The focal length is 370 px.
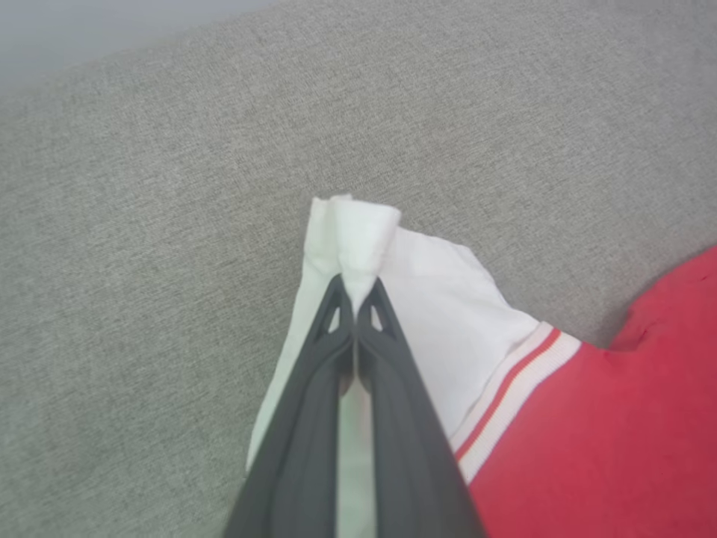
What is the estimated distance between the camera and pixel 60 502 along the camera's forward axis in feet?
0.456

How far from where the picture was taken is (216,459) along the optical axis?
0.485 ft

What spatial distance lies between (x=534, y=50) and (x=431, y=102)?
0.088m

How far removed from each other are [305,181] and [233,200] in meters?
0.036

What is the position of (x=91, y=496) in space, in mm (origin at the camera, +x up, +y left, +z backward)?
(-87, 102, -140)

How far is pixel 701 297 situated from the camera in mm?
183

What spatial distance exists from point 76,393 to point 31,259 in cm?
6.4

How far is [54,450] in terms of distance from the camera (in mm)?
143

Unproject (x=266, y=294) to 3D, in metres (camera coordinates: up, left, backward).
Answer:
(-0.011, 0.041, -0.165)

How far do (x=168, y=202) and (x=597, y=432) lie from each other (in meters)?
0.217

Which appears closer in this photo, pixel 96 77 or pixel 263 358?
pixel 263 358

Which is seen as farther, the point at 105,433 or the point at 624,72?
the point at 624,72

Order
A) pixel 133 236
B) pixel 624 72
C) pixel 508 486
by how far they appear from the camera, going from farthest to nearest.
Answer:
pixel 624 72
pixel 133 236
pixel 508 486

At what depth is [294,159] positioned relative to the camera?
0.610 feet

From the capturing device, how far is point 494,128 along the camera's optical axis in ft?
0.661

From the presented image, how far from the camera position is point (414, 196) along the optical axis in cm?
18.4

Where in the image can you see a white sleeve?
(416, 314)

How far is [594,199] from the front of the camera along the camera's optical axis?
0.641 feet
